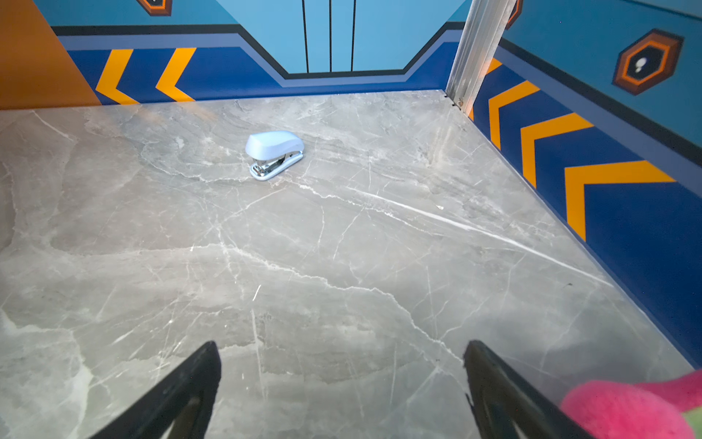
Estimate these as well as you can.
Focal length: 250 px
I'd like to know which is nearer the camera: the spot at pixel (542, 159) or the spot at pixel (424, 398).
The spot at pixel (424, 398)
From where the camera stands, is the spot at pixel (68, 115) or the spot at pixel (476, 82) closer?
The spot at pixel (68, 115)
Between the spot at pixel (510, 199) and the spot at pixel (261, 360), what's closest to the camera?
The spot at pixel (261, 360)
